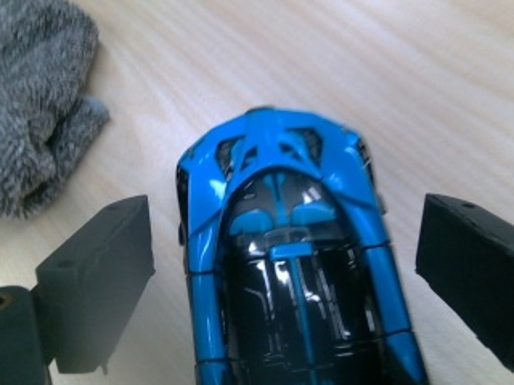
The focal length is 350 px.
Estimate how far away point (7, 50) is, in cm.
15.2
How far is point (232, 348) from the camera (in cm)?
9.8
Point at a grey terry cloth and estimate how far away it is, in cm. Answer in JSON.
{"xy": [8, 124], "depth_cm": 11.8}
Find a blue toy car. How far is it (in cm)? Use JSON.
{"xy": [302, 320], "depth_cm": 9.1}
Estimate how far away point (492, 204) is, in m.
0.132
